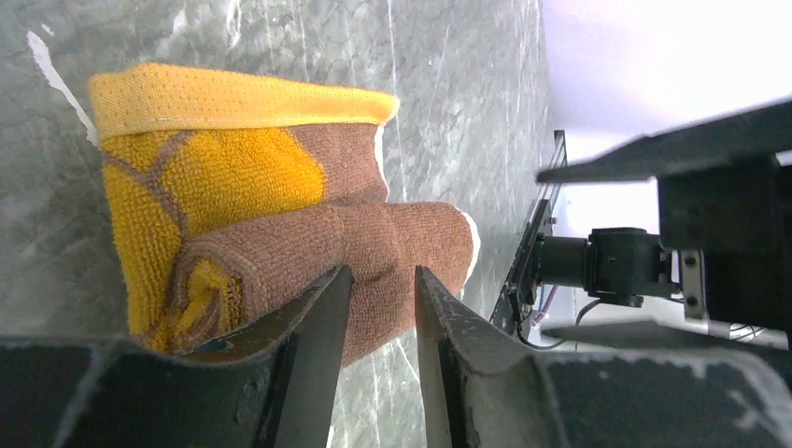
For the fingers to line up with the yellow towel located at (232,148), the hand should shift 4.3 centimetres left.
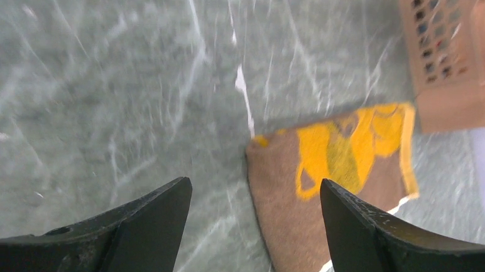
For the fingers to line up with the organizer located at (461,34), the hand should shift 27.9 centimetres right.
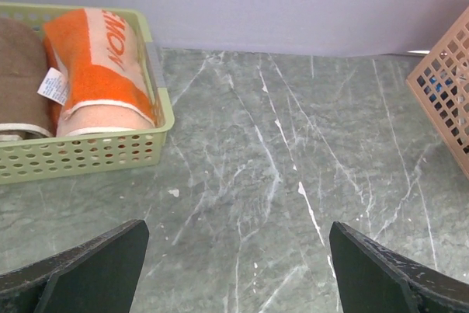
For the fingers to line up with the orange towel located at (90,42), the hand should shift 18.1 centimetres left.
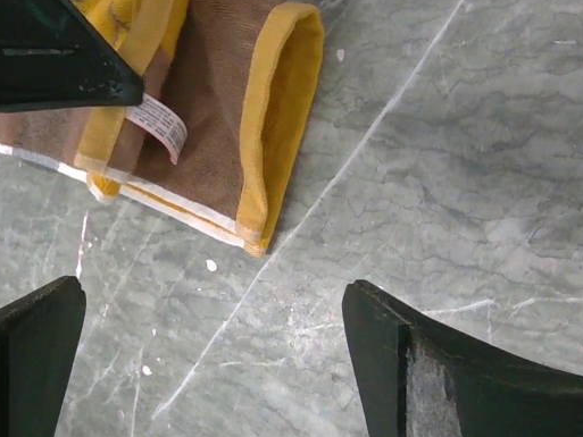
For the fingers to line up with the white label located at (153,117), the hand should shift 3.4 centimetres left.
